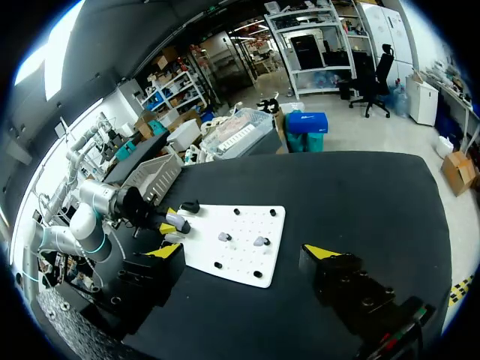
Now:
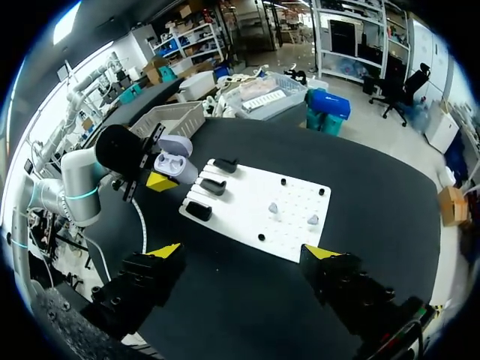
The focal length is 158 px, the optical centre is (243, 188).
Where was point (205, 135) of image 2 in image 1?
[181, 183]
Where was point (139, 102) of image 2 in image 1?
[132, 159]
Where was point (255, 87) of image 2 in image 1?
[230, 127]
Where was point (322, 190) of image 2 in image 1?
[272, 210]
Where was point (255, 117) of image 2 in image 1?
[228, 156]
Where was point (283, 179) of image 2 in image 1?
[235, 209]
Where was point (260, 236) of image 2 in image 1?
[216, 264]
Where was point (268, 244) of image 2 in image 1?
[225, 271]
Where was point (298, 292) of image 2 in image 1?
[259, 315]
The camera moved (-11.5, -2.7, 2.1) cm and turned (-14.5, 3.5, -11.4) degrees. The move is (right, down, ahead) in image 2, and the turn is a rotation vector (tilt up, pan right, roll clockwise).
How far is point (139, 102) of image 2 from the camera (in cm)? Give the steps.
Match in image 1: (132, 159)
Lens distortion: too large to triangulate
Depth by eye ≈ 114.0 cm
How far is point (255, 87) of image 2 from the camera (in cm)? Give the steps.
Match in image 1: (230, 127)
Lens distortion: too large to triangulate
Depth by eye ≈ 85.2 cm
